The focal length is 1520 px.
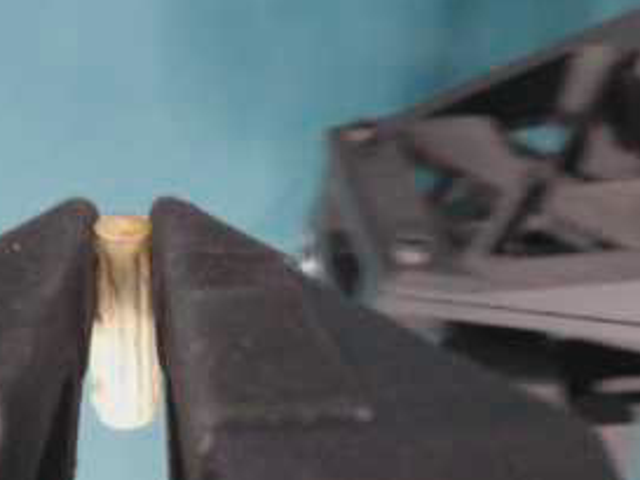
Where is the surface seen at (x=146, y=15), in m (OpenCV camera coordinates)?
(-0.035, -0.046, 0.307)

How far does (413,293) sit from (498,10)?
4.74 inches

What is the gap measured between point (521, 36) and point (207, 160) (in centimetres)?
7.2

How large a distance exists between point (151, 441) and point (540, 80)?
115 millimetres

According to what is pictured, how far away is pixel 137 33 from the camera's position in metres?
0.308

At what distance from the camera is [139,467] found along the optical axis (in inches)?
12.75

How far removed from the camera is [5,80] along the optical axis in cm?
30.2

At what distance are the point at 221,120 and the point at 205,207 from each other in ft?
0.061

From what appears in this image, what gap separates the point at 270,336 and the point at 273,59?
0.219 meters

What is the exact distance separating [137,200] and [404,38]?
66 mm

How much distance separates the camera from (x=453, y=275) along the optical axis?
22.5cm

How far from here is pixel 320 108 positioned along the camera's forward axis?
0.321m

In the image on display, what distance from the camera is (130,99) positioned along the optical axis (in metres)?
0.310

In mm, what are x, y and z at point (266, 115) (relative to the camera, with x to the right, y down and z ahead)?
(-11, -26, 318)

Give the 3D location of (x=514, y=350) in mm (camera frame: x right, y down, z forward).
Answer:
(30, 17, 246)

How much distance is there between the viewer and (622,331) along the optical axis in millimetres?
227

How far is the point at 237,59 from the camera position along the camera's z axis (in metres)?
0.314

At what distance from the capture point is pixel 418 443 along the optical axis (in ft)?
0.275
